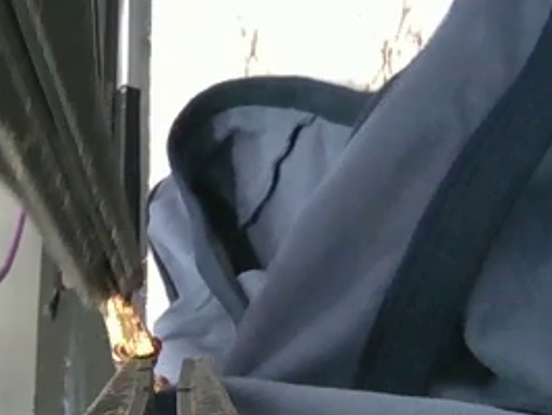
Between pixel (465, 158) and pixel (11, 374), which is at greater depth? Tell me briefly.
Pixel (11, 374) is further away.
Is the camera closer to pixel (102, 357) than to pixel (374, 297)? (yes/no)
No
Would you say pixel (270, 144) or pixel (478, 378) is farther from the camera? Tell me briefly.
Pixel (270, 144), it's more distant.
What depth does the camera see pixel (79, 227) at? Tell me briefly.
Roughly 14.4 cm.
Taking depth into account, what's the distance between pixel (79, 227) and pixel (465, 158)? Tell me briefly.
It comes to 8.6 cm.
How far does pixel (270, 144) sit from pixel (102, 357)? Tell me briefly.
18.4 cm
